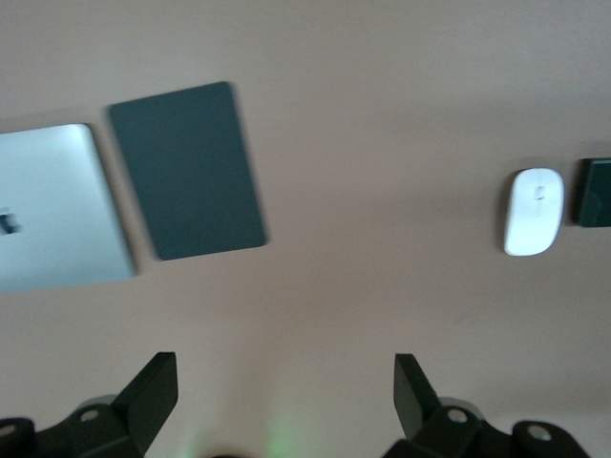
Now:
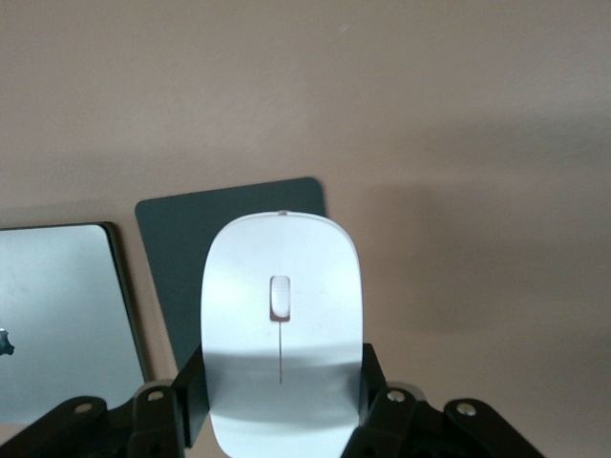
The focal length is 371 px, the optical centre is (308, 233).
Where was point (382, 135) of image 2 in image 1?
[267, 50]
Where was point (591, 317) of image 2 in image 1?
[401, 161]
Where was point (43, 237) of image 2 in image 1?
[37, 136]
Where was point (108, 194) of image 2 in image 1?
[85, 101]
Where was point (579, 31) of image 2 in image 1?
out of view
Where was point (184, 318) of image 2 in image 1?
[148, 189]
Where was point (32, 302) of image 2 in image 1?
[32, 188]
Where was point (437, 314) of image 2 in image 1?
[313, 168]
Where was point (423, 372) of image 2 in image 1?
[309, 209]
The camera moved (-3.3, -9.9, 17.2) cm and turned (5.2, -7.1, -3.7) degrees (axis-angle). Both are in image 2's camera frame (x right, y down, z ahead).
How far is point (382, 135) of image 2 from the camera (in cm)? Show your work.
Match in image 1: (267, 50)
Lens distortion: small
Without the rotation = (267, 50) rotated by (-5.2, 7.1, 3.7) degrees = (324, 90)
Disparity in x = 324 - 382 = -58 px
Pixels from centre = 324 - 308 = 16 px
Depth = (focal length × move right - pixels from centre × move ahead) / disparity = (371 × (-3.3) - 16 × 17.2) / (-58) = (-1224.3 - 275.2) / (-58) = -1499.5 / (-58) = 25.9 cm
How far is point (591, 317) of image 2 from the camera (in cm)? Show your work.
Match in image 1: (401, 161)
Lens distortion: small
Without the rotation = (401, 161) rotated by (-5.2, 7.1, 3.7) degrees = (454, 201)
Disparity in x = 454 - 591 = -137 px
Pixels from centre = 454 - 308 = 146 px
Depth = (focal length × move right - pixels from centre × move ahead) / disparity = (371 × (-3.3) - 146 × 17.2) / (-137) = (-1224.3 - 2511.2) / (-137) = -3735.5 / (-137) = 27.3 cm
